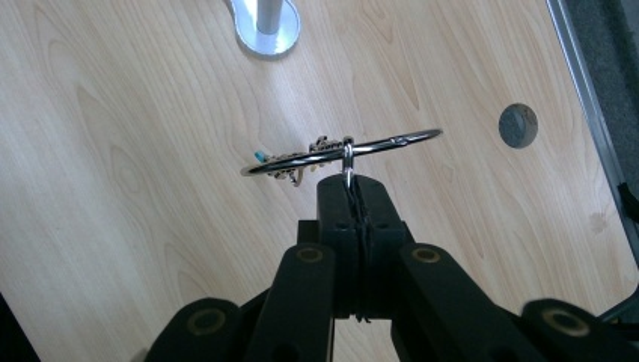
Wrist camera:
<question>What is the depth value of the surface at [413, 284]? Use a full sentence.</question>
<answer>In this image, the depth of the surface at [413, 284] is roughly 6.4 centimetres.</answer>
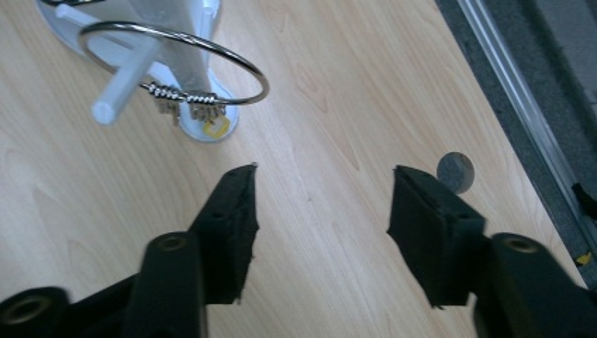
<question>What is the depth value of the surface at [585, 180]? Use a full sentence.</question>
<answer>In this image, the depth of the surface at [585, 180] is roughly 116.1 centimetres.</answer>
